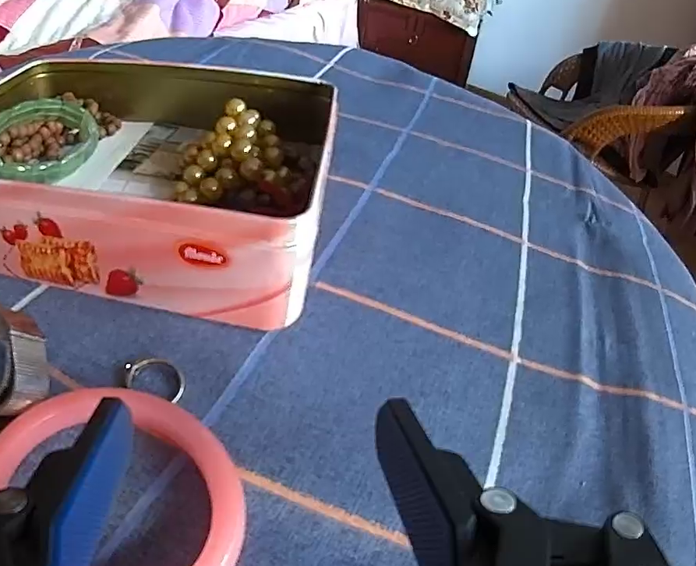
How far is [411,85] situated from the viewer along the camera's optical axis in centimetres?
39.4

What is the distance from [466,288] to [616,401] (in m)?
0.086

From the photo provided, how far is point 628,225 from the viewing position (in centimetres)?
28.4

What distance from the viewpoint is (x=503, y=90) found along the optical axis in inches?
86.89

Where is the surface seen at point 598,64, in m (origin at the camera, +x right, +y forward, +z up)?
(0.773, 1.168, 0.624)

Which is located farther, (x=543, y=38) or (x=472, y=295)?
(x=543, y=38)

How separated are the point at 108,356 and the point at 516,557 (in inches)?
5.48

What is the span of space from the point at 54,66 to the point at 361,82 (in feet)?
0.807

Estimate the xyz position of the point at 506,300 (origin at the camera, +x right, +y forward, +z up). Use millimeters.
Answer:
(74, 212, -8)

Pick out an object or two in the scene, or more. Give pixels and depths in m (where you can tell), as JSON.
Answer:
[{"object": "pink bangle", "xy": [220, 525]}, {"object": "pink tin box", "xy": [107, 242], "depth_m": 0.148}, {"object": "small ring", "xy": [153, 375]}]

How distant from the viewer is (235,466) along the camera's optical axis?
0.426 ft

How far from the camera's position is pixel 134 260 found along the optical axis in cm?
15.3

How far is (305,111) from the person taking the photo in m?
0.264

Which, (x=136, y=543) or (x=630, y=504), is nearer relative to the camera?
(x=136, y=543)

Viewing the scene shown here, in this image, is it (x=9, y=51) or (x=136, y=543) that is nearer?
(x=136, y=543)

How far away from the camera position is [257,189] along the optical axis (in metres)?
0.220

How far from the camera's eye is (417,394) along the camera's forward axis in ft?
0.538

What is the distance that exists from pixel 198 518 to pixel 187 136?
225 mm
